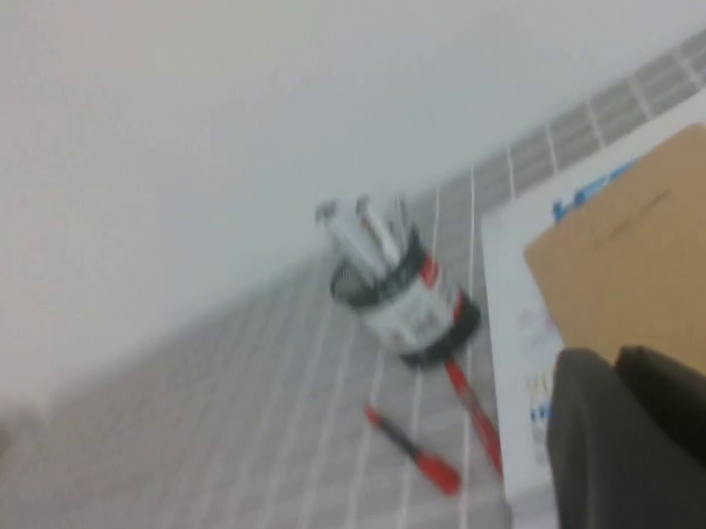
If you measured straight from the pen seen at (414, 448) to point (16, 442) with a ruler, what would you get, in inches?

approx. 37.8 in

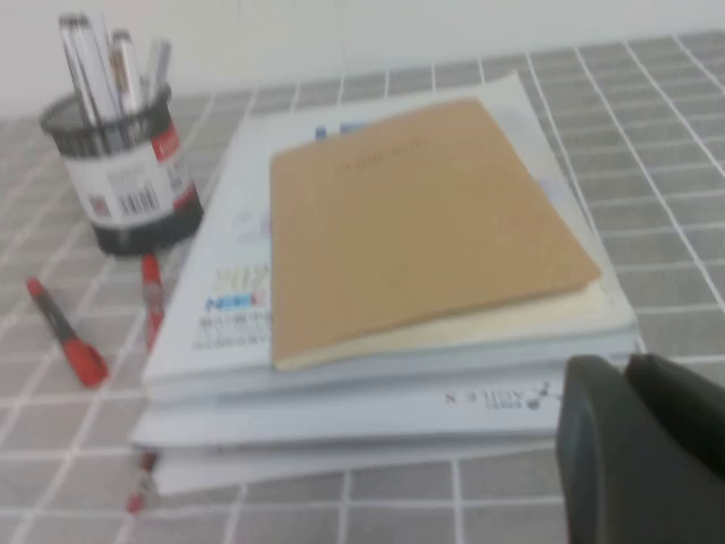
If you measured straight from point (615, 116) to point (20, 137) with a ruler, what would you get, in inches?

approx. 23.0 in

